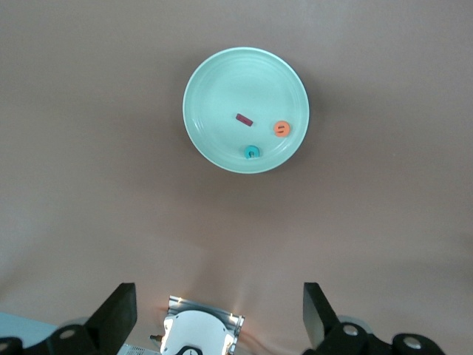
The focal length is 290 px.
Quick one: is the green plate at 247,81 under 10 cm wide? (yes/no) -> No.
